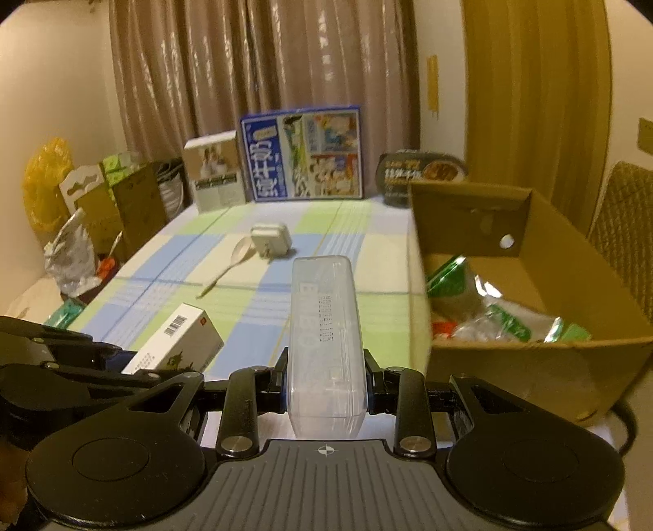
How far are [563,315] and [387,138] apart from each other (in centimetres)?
134.5

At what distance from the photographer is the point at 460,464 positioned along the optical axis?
0.05 m

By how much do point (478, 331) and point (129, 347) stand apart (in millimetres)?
445

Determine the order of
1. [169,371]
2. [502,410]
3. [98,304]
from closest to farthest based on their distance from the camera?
[502,410] → [169,371] → [98,304]

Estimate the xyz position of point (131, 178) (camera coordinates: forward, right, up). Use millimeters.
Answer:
(1119, -866, 468)

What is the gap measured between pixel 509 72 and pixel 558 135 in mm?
225

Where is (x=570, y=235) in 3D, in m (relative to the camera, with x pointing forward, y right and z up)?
(0.283, 0.302, 0.058)

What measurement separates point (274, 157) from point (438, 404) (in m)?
0.69

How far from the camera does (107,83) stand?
1329 millimetres

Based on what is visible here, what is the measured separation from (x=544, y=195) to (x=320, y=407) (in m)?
0.93

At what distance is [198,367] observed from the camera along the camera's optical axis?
208mm

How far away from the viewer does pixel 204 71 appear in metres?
1.28

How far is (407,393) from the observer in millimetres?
79

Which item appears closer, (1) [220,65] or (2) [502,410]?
(2) [502,410]

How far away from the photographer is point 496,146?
0.65 metres

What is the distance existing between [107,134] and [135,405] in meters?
2.24

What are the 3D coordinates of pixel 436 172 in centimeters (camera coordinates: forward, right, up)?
(59.1, 23.8, 23.4)

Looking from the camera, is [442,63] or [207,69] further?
[207,69]

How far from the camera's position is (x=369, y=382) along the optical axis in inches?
3.98

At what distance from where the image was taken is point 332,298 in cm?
12.7

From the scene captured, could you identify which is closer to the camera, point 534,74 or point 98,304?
point 98,304

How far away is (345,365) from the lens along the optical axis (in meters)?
0.10

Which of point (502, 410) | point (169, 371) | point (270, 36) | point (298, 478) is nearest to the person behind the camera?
point (298, 478)
